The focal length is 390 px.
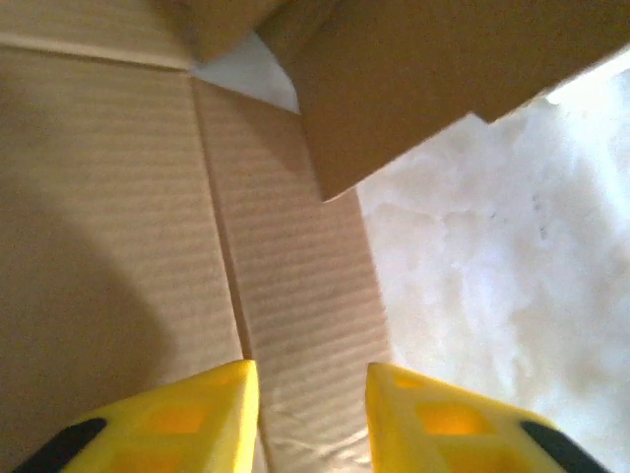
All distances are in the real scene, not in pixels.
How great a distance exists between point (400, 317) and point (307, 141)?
67 millimetres

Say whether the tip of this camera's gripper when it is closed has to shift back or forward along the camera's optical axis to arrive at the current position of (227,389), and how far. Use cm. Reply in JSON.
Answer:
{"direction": "back", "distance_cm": 1.8}

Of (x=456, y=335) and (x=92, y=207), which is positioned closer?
(x=92, y=207)

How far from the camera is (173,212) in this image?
0.105 m

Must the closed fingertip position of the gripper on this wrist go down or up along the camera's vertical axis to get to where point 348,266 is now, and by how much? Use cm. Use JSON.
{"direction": "up", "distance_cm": 2.6}

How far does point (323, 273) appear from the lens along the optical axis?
0.122 metres

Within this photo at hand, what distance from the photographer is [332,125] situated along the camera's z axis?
116 millimetres

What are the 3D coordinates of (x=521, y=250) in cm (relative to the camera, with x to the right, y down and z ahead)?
(9.1, 0.5, 16.5)

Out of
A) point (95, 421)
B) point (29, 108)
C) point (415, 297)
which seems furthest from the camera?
point (415, 297)

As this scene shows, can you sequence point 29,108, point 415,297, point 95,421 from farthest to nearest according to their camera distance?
point 415,297 > point 29,108 > point 95,421

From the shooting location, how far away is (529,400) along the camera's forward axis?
153mm

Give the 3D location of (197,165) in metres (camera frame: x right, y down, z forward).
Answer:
(-0.031, -0.021, 0.110)

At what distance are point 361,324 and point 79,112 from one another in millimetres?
100

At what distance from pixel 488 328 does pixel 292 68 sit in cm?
12.0

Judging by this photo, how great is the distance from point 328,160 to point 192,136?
4.1 centimetres

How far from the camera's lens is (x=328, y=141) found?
0.118 meters

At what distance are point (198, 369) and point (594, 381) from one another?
0.577 ft

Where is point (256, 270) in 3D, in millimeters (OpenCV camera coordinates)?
(-15, 9, 112)

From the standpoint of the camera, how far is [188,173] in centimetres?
10.8

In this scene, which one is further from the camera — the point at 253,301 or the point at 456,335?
the point at 456,335

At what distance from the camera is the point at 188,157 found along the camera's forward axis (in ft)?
0.357

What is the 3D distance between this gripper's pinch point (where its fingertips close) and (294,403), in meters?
0.022

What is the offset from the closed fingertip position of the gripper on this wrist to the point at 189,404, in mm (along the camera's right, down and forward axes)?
(-23, -4, -23)

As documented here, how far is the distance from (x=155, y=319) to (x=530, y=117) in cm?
18.6

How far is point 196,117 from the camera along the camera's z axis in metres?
0.112

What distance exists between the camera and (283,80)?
0.416 feet
